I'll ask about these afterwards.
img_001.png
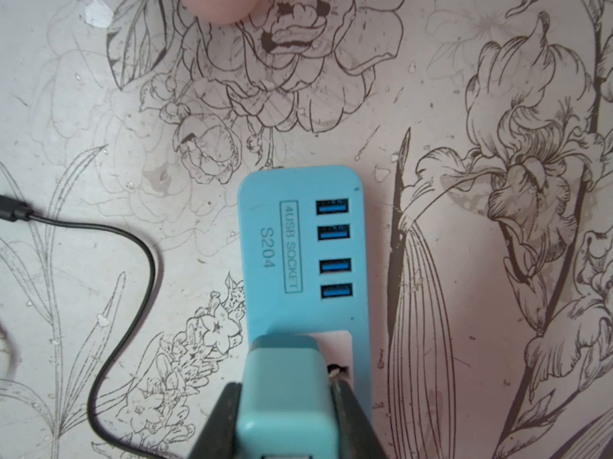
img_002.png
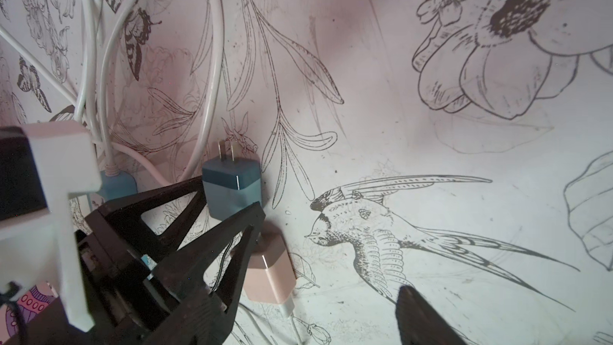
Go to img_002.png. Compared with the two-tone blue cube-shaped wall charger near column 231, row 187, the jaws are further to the right in the image.
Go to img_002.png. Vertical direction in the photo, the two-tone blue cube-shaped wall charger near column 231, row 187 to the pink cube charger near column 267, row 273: down.
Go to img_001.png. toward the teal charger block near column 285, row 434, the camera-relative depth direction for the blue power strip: closer
